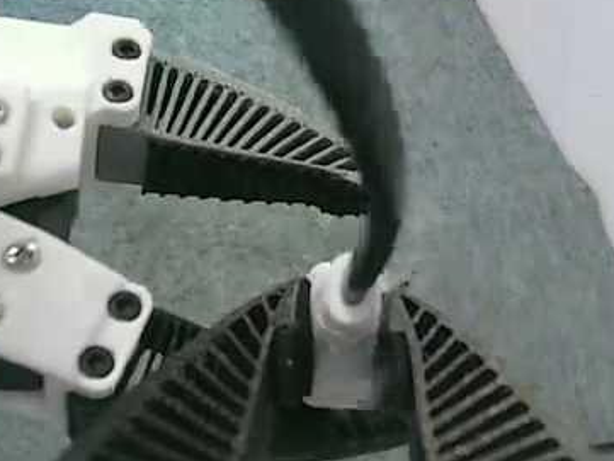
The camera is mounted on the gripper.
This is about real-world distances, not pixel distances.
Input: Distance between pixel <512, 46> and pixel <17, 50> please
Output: around 56.0 centimetres
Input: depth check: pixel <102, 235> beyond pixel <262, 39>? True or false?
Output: false
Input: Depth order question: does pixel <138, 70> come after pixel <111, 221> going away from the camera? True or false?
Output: false
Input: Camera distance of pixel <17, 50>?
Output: around 14.7 centimetres
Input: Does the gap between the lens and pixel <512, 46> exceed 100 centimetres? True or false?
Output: false
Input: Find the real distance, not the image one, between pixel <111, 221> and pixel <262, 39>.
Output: around 18.4 centimetres
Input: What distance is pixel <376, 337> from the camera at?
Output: around 12.2 centimetres
